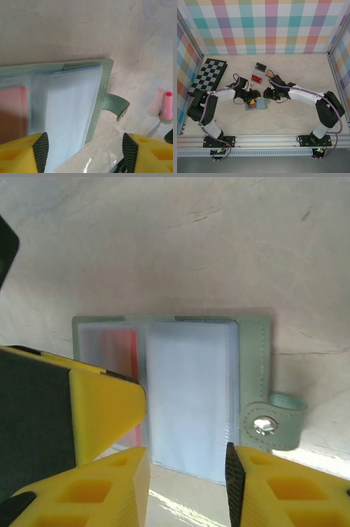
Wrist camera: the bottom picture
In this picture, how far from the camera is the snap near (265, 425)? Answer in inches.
6 in
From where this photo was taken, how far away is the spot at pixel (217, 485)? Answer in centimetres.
18 cm
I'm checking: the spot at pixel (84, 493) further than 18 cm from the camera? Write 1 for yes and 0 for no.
0
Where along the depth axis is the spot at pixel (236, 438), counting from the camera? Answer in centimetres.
16 cm
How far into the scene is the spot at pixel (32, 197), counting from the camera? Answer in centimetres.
24 cm
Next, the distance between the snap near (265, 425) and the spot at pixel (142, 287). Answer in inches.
5 in
